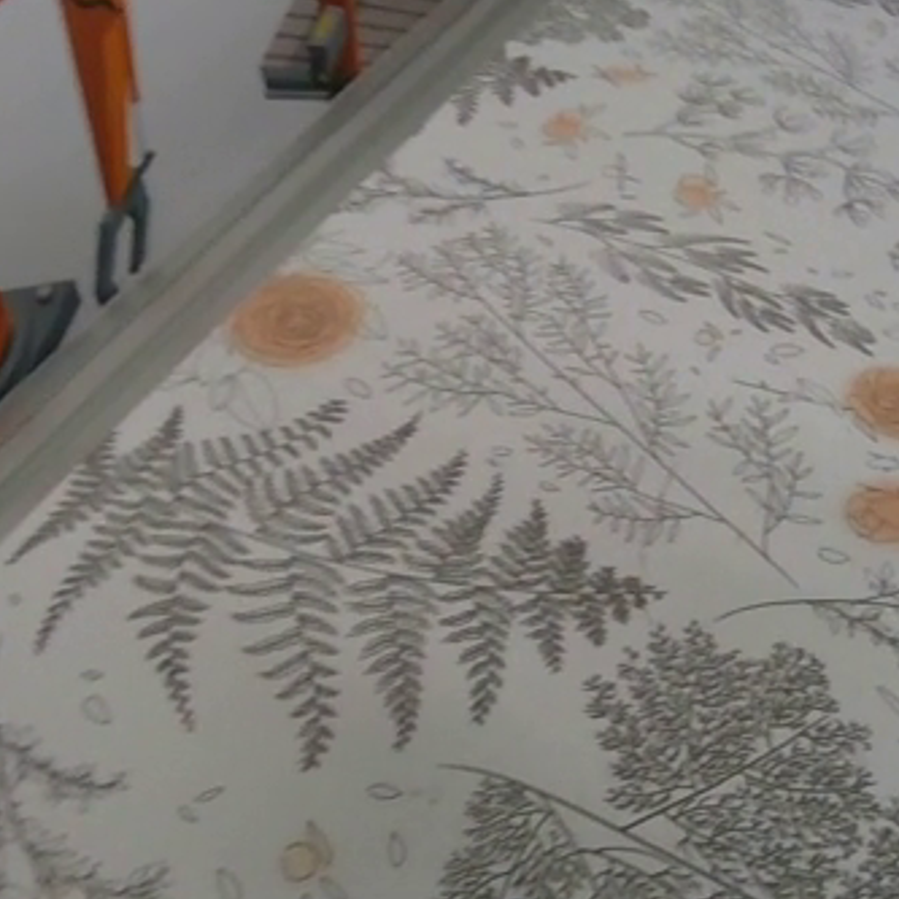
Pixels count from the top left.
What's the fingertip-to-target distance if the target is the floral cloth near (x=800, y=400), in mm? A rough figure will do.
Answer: Roughly 224 mm.
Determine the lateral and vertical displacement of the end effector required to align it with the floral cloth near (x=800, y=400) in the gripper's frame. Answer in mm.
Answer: Right: 90 mm, down: 56 mm.
